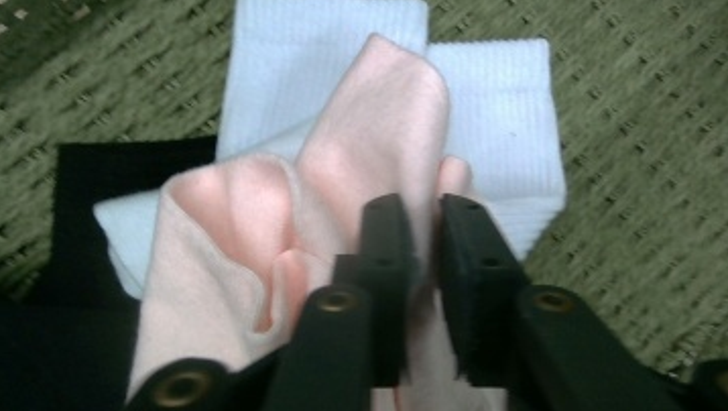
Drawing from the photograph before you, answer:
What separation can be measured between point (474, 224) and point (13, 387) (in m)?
0.14

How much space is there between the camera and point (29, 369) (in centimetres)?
13.2

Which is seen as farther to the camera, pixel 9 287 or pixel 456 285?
pixel 9 287

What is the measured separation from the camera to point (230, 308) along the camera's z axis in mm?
111

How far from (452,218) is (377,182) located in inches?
1.12

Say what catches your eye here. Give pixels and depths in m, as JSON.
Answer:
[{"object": "basket", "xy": [657, 133], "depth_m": 0.174}, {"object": "pale pink cloth", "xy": [375, 151], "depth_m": 0.116}, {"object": "black cloth", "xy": [100, 182], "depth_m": 0.150}, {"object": "folded white ribbed cloth", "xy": [501, 112], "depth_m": 0.163}]

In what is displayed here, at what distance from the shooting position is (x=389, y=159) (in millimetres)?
112

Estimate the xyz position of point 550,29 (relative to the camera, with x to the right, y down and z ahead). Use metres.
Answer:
(0.075, -0.071, 0.175)

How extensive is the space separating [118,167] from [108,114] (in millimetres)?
24

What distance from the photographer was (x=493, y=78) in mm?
163

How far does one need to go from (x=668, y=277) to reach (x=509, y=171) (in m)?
0.08

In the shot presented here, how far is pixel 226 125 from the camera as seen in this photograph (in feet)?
0.51

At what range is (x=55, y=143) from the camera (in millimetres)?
161

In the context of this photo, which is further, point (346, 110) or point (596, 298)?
point (596, 298)

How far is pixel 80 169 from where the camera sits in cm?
15.0

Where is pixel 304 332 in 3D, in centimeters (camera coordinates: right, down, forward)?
(-0.9, 1.8, 6.3)

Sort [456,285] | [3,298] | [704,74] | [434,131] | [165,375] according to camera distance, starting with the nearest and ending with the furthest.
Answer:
[165,375] → [456,285] → [434,131] → [3,298] → [704,74]

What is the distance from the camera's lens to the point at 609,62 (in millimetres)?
175
